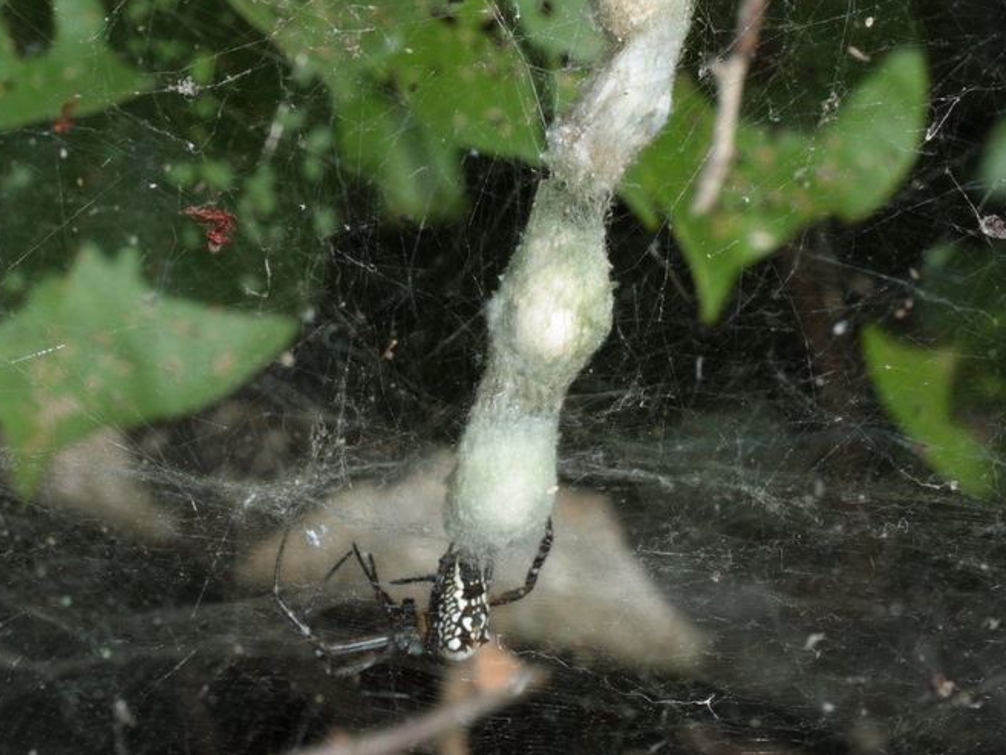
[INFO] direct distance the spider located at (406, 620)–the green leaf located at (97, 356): 4 cm.
